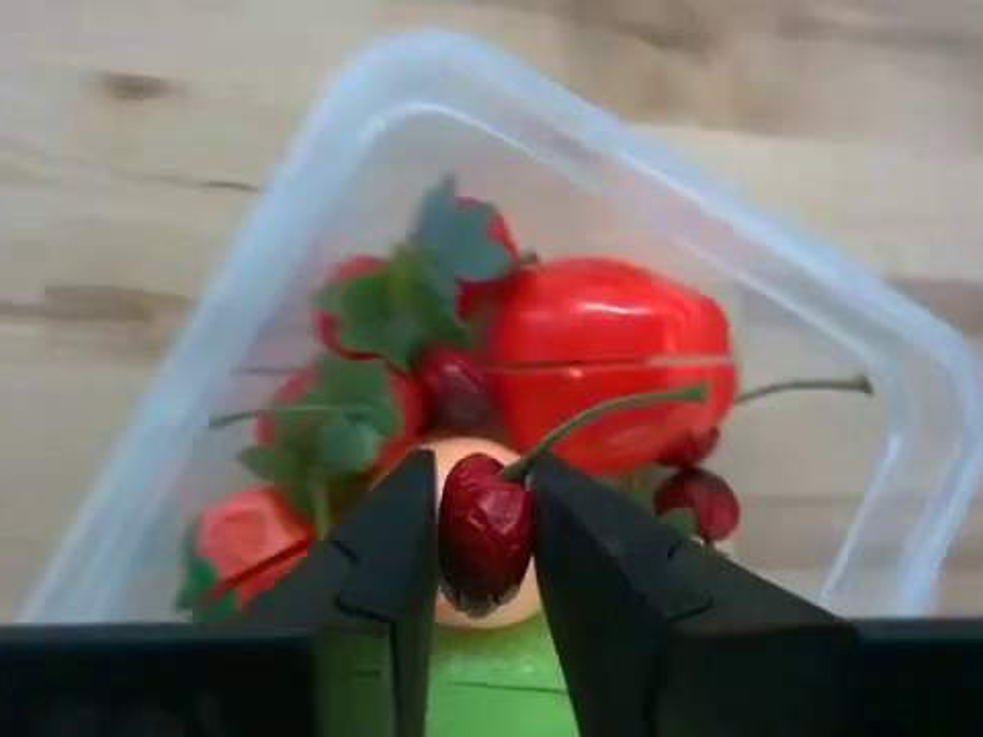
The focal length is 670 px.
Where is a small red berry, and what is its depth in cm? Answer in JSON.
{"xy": [695, 490], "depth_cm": 19.2}
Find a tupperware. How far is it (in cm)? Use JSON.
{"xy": [855, 469], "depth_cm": 22.3}
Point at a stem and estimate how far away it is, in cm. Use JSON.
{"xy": [691, 392], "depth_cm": 16.3}
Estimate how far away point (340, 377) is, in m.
0.164
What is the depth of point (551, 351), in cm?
16.8
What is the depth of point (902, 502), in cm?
22.4
